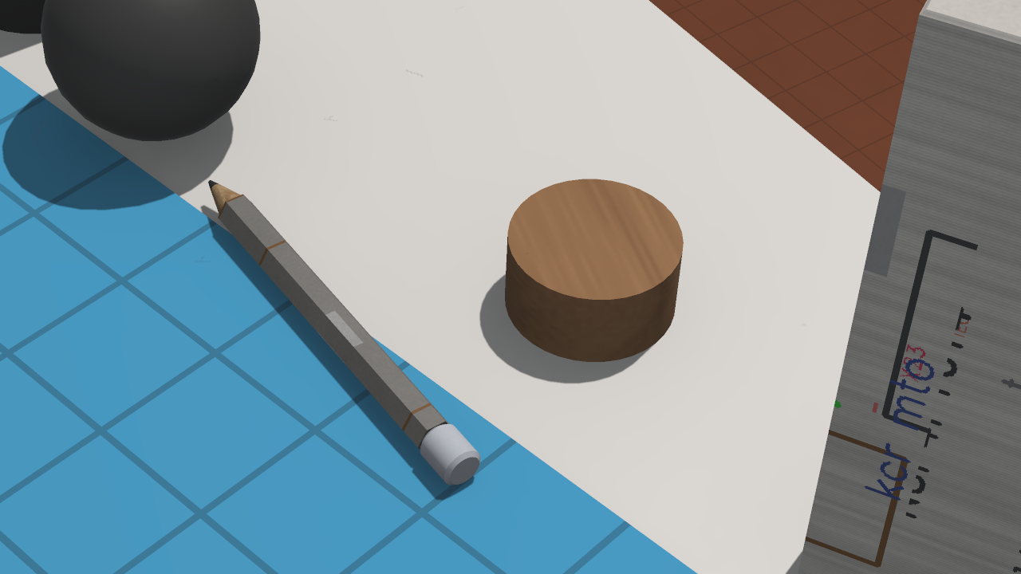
[INFO] range to the pencil located at column 348, row 339 (inches): 19
[INFO] viewer distance to the cylinder located at column 593, row 269 (inches): 20
[INFO] d(point column 869, row 213, the pencil located at column 348, row 339) (inches): 6
